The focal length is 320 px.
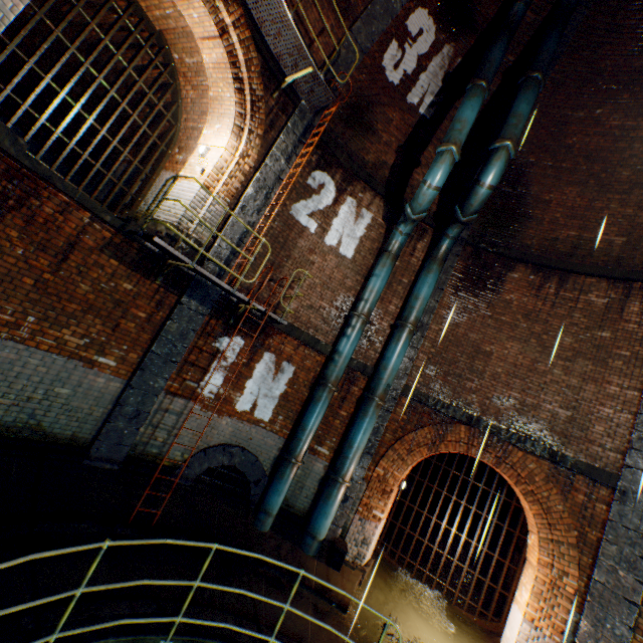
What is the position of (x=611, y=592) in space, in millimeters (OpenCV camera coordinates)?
(5427, 5070, 6020)

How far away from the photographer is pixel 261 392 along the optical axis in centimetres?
825

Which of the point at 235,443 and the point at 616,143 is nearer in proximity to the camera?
the point at 235,443

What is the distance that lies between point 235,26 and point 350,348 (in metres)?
7.30

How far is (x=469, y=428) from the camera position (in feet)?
27.0

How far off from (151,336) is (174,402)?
163 centimetres

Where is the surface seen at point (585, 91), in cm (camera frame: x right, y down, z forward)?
(746, -649, 909)

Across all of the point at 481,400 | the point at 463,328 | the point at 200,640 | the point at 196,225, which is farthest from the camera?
the point at 463,328

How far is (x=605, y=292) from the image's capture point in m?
8.36

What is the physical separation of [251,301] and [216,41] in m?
5.28

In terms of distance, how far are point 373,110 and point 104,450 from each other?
10.8 m

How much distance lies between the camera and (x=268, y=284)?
826cm

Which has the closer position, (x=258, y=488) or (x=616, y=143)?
(x=258, y=488)

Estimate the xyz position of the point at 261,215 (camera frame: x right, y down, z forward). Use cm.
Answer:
(-144, -256, 775)

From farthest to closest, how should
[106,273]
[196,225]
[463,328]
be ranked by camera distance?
[463,328] → [196,225] → [106,273]

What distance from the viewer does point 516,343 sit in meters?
8.74

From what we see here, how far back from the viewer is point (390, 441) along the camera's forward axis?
862 centimetres

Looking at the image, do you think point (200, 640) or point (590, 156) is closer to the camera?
point (200, 640)

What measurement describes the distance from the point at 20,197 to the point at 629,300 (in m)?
12.6

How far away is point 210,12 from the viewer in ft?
20.0

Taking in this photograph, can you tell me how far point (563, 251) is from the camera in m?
9.16

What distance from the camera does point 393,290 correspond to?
372 inches

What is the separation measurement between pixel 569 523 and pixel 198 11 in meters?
12.7
